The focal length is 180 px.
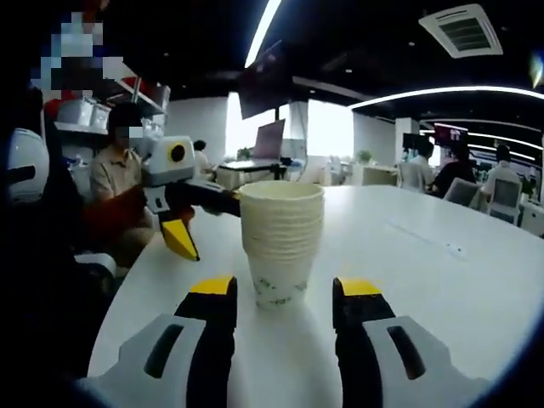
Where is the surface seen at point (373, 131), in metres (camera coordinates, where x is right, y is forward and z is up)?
(3.347, 5.721, 2.453)

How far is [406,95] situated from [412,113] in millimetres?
2439

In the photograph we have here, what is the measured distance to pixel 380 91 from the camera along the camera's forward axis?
372.4 cm

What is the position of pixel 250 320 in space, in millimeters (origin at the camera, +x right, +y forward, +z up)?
(-34, 157, -131)

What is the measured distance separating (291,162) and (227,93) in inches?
134.57

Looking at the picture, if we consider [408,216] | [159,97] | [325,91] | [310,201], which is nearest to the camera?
[310,201]

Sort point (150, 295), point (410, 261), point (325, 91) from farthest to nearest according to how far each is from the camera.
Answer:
point (325, 91), point (410, 261), point (150, 295)

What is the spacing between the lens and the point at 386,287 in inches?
7.74

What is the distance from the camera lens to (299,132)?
508.9cm

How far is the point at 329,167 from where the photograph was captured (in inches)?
188.52

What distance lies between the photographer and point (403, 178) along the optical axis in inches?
81.53

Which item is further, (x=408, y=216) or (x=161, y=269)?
(x=408, y=216)

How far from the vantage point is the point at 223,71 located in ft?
10.05

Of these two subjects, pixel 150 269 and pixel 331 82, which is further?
pixel 331 82

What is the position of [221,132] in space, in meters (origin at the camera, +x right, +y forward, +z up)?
(-1.651, 4.451, 1.777)

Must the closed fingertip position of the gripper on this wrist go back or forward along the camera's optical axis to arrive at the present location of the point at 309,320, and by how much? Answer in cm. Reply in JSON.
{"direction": "forward", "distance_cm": 3.3}

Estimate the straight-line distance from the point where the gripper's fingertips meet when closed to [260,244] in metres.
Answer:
0.04

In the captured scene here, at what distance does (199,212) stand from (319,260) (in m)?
0.37

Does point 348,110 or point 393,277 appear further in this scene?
point 348,110

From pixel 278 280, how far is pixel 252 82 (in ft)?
3.66

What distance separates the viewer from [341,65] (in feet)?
9.24

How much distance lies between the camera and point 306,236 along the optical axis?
13.6 cm

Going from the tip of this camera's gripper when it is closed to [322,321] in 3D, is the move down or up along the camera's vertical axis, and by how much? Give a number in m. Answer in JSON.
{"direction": "down", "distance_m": 0.077}

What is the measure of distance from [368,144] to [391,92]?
2370 millimetres

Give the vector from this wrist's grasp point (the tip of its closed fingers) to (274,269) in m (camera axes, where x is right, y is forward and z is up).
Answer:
(-0.018, 0.014, -0.004)

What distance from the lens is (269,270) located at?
0.470ft

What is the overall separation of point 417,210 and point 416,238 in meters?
0.28
